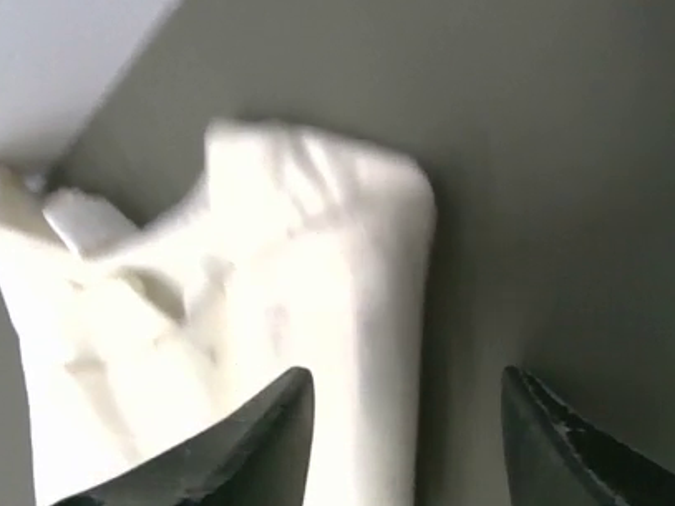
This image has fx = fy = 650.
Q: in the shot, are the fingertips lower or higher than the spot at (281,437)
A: higher
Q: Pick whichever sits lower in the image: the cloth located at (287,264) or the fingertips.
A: the fingertips
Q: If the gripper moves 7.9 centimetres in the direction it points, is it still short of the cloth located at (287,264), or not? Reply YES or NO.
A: NO
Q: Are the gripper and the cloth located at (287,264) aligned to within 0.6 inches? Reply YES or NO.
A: NO
